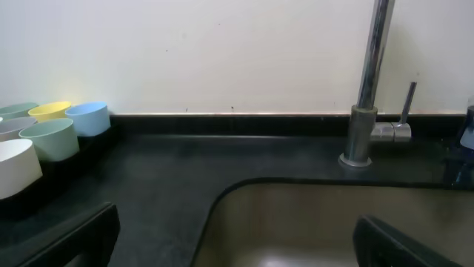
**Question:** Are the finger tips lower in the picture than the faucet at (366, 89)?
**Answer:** yes

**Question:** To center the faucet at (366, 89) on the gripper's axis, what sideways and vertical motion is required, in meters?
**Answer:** right by 0.183 m, down by 0.029 m

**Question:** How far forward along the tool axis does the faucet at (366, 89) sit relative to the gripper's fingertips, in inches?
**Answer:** about 10.7 in

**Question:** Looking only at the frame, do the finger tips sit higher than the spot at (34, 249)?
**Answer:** yes

